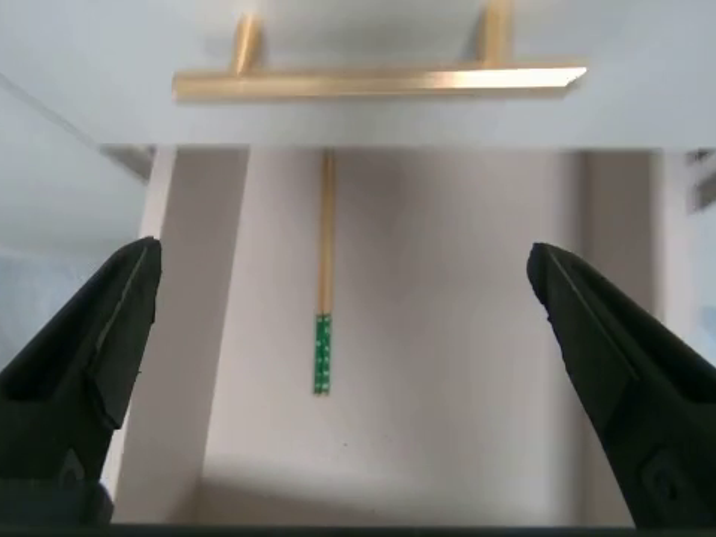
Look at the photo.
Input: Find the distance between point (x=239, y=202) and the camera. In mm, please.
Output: 480 millimeters
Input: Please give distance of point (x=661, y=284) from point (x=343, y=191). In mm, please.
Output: 278 millimeters
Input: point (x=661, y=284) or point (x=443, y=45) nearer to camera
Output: point (x=443, y=45)
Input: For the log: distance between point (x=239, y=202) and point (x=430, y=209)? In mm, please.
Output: 188 millimeters
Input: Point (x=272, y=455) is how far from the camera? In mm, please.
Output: 451 millimeters
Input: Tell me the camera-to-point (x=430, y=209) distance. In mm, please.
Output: 477 millimeters
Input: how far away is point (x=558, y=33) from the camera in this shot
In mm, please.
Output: 199 millimeters
